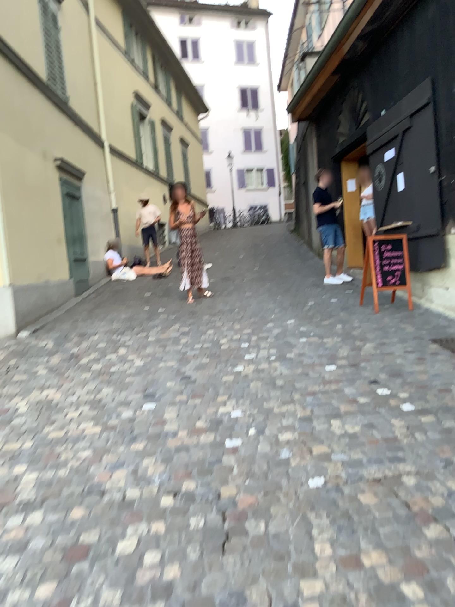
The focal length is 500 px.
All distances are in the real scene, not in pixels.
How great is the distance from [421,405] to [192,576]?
82.3 inches

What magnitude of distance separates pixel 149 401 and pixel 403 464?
6.28ft

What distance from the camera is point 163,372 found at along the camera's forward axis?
14.7ft

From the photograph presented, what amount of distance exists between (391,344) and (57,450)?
318cm

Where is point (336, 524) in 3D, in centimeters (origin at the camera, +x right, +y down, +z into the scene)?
(49, 100, 222)

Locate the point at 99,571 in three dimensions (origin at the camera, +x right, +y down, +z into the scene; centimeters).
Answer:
(-51, 110, 203)

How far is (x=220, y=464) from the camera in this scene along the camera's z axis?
9.22ft

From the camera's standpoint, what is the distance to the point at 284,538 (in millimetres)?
2152

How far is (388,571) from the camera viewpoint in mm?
1912

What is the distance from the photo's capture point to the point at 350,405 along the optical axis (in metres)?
3.50

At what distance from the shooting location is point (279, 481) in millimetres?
2604

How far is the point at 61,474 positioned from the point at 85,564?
83 centimetres

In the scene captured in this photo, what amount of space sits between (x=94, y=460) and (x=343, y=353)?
2.56 meters

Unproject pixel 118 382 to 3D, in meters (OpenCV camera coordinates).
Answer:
(-0.92, 0.72, 4.29)

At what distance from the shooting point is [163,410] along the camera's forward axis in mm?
3631

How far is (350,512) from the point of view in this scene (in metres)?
2.30

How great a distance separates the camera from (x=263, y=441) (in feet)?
10.0
